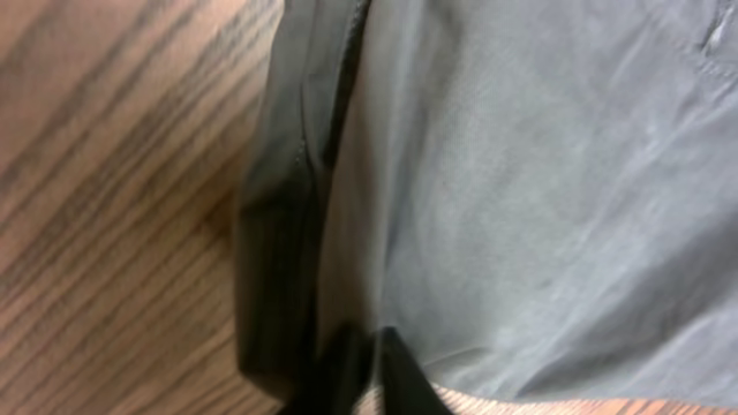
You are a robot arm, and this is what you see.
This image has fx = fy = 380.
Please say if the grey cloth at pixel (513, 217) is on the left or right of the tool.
Right, that's it.
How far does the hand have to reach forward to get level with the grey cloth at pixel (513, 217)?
5.9 cm or so.
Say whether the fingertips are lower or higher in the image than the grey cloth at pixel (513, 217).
The fingertips are lower in the image.
